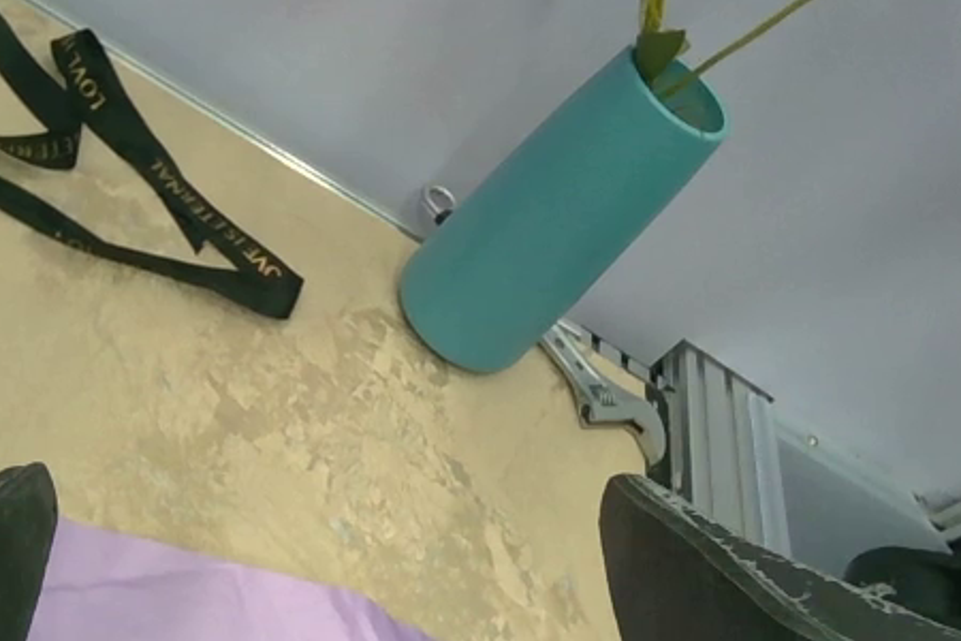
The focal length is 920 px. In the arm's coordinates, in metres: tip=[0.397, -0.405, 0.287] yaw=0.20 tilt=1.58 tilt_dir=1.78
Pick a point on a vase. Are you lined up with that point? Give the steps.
Vase: pixel (562, 206)
Going straight down, the gripper lands: below the image
Error right in the image ≈ 0.191 m
Error up in the image ≈ 0.312 m
Image right, in the arm's axes = (cos(yaw), sin(yaw)) = (cos(0.20), sin(0.20)) = (0.980, 0.199)
Image up, in the arm's axes = (-sin(yaw), cos(yaw)) = (-0.199, 0.980)
Move = error right × image right + error up × image up = 0.191 × (0.980, 0.199) + 0.312 × (-0.199, 0.980) = (0.125, 0.344) m
Goal = tip + move = (0.397, -0.405) + (0.125, 0.344) = (0.522, -0.061) m
Distance to move = √(0.125² + 0.344²) = 0.366 m
Lined up (within 0.02 m)? 0.366 ≥ 0.02, so no
